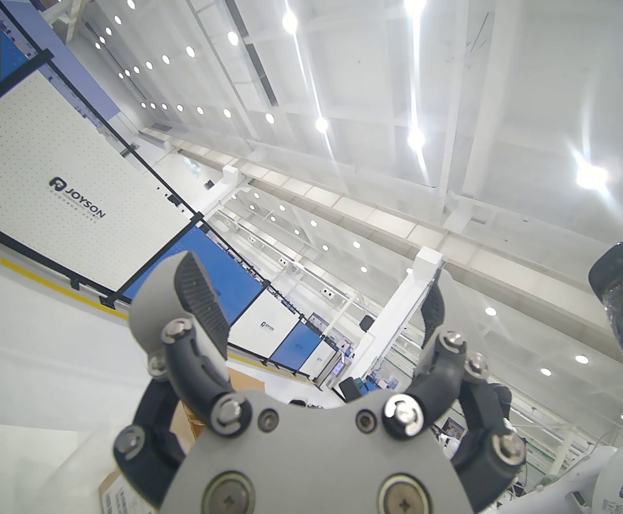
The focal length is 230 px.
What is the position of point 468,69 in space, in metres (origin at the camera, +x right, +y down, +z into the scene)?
(3.849, -4.820, 5.594)

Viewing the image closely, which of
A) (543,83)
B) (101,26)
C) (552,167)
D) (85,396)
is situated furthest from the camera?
(101,26)

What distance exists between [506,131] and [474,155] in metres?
1.046

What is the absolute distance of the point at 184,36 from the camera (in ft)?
30.477

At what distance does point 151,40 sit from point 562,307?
19.950m

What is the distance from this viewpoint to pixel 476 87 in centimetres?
576.1

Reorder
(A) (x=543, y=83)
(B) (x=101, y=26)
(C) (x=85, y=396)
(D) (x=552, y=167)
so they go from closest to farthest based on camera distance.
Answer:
(C) (x=85, y=396)
(A) (x=543, y=83)
(D) (x=552, y=167)
(B) (x=101, y=26)

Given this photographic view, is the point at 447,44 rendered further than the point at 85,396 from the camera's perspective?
Yes

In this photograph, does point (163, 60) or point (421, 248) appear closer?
point (421, 248)

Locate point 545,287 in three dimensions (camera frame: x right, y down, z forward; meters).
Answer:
(6.783, 0.920, 6.581)

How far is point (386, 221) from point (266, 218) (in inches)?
292.00

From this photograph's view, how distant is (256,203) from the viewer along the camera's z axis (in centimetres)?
1402.8

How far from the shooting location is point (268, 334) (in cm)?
404.5

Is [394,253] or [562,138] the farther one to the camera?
[394,253]

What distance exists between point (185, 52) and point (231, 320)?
13.125m

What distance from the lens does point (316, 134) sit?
9.978 metres

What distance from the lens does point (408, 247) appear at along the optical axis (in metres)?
9.559

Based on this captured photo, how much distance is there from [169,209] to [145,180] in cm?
31.3

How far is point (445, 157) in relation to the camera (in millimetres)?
7354

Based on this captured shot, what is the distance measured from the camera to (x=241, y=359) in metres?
3.617

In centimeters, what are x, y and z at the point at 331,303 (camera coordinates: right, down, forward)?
(63.9, 234.3, 1160.7)

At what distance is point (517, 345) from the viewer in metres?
8.741

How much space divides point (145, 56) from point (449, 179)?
16.118 metres
